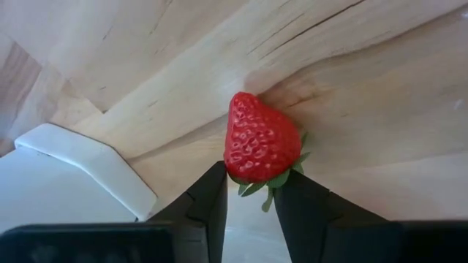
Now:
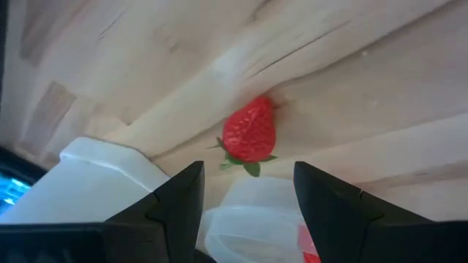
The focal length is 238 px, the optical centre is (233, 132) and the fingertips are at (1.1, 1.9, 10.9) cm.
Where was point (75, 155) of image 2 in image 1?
[33, 145]
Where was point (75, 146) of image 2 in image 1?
[36, 134]
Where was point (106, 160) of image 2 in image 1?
[71, 156]
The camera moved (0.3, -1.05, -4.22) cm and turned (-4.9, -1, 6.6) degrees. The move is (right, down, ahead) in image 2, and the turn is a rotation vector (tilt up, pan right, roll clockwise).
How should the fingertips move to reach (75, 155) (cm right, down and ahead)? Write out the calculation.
In image 1: (33, 145)
Lens distortion: small
Without the rotation = (33, 145) rotated by (4.9, 1, -6.6) degrees = (43, 147)
Disparity in x = 43 − 75 = -32 px
Pixels from centre = 43 − 233 = -190 px
Depth = (focal length × move right − pixels from centre × move ahead) / disparity = (238 × 0.3 − (-190) × (-4.22)) / (-32) = (71.4 − 801.8) / (-32) = -730.4 / (-32) = 22.8 cm
Right of the camera ≈ -15.3 cm
Down from the camera ≈ 2.3 cm
From the fingertips = (right, down, depth) − fingertips = (-15.3, 2.3, 22.8) − (1.1, 1.9, 10.9) = (-16.4, 0.4, 11.9) cm
Would closing now pinch that exact spot? no
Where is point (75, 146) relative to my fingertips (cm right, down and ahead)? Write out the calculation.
In image 1: (36, 134)
Lens distortion: small
Without the rotation = (36, 134) rotated by (4.9, 1, -6.6) degrees = (43, 136)
Disparity in x = 43 − 75 = -32 px
Pixels from centre = 43 − 233 = -190 px
Depth = (focal length × move right − pixels from centre × move ahead) / disparity = (238 × 0.3 − (-190) × (-4.22)) / (-32) = (71.4 − 801.8) / (-32) = -730.4 / (-32) = 22.8 cm
Right of the camera ≈ -15.3 cm
Down from the camera ≈ 1.4 cm
From the fingertips = (right, down, depth) − fingertips = (-15.3, 1.4, 22.8) − (1.1, 1.9, 10.9) = (-16.4, -0.5, 11.9) cm
Would closing now pinch that exact spot? no
